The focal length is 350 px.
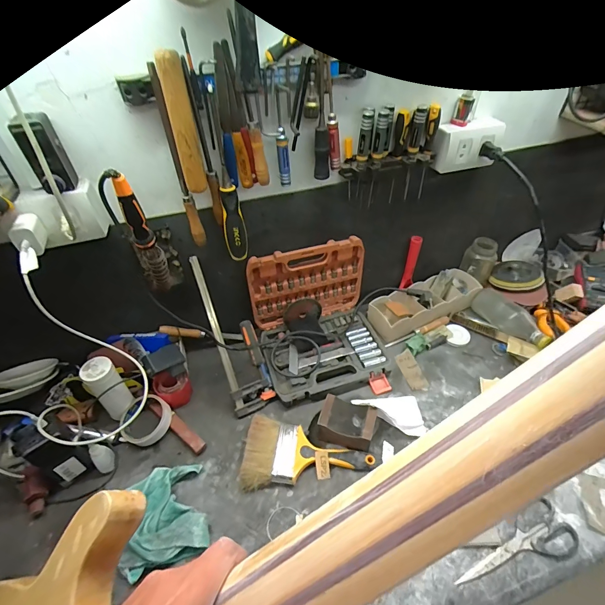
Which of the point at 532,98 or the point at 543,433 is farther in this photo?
the point at 532,98

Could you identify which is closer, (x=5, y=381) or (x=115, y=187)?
(x=115, y=187)

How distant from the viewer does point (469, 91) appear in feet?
1.948

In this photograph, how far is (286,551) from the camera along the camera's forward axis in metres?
0.198

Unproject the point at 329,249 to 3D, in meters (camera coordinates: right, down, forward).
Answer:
(0.053, -0.106, 0.697)

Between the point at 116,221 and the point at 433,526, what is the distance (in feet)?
1.571

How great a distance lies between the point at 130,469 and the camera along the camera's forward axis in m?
0.603

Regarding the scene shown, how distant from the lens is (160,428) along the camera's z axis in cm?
63.0

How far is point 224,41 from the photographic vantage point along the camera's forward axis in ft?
1.409

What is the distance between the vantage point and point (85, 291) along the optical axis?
21.59 inches

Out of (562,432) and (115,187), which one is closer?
(562,432)

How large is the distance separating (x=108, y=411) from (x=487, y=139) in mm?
853

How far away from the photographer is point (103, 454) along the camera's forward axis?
1.910 ft

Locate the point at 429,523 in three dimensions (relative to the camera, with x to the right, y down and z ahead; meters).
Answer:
(0.058, 0.101, 0.158)

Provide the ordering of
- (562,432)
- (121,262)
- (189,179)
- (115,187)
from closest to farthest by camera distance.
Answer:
1. (562,432)
2. (115,187)
3. (189,179)
4. (121,262)

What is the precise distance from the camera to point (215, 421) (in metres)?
0.654

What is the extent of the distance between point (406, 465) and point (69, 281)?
534mm

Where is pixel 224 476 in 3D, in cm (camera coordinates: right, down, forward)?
(-13.3, 29.6, 59.1)

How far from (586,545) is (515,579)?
0.122 m

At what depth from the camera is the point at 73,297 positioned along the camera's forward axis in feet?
1.751

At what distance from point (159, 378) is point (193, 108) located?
18.30 inches

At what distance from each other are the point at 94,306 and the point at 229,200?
29.1 cm

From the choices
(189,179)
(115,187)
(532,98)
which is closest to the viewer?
(115,187)
